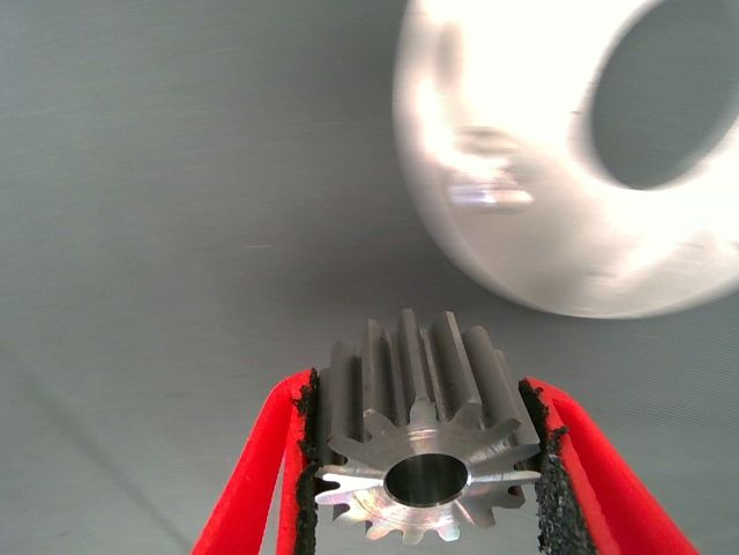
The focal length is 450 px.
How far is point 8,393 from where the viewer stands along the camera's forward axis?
16.3 cm

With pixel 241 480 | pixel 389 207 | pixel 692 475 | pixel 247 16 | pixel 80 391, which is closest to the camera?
pixel 241 480

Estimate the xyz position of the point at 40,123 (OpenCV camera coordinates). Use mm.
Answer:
(-91, -43, 121)

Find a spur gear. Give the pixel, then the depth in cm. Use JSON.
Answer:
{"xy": [422, 446], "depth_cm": 7.8}

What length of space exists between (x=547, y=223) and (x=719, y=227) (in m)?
0.05

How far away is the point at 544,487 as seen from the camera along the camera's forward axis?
3.17 inches

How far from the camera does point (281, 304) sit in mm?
151

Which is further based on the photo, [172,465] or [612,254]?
[172,465]

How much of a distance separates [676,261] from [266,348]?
139mm

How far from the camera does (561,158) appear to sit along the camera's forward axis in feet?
0.41

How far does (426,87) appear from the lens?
4.62 inches

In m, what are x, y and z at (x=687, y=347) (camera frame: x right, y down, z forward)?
(0.116, 0.025, 0.167)

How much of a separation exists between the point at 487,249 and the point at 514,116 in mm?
39

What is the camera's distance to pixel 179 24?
0.11 metres

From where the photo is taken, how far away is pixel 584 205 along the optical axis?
0.436 ft

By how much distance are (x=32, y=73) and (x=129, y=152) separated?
2.8 cm

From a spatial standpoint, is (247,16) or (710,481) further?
(710,481)

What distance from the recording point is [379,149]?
128mm
